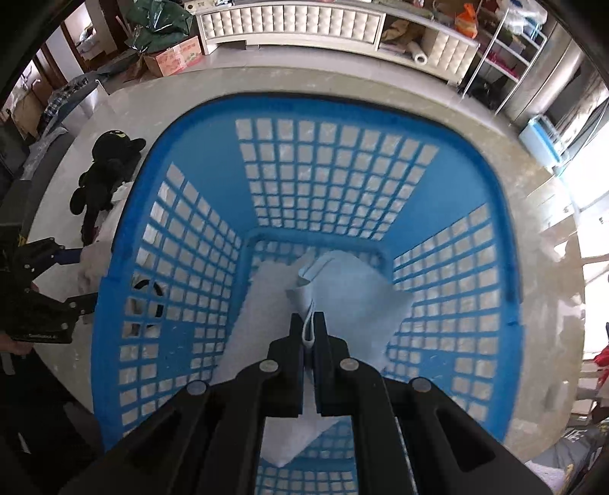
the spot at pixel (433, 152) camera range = 4 in.
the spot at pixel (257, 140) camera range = 4 in.
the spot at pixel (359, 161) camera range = 5 in.
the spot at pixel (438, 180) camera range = 5 in.
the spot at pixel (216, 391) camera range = 3 in.
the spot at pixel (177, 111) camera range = 10 in.
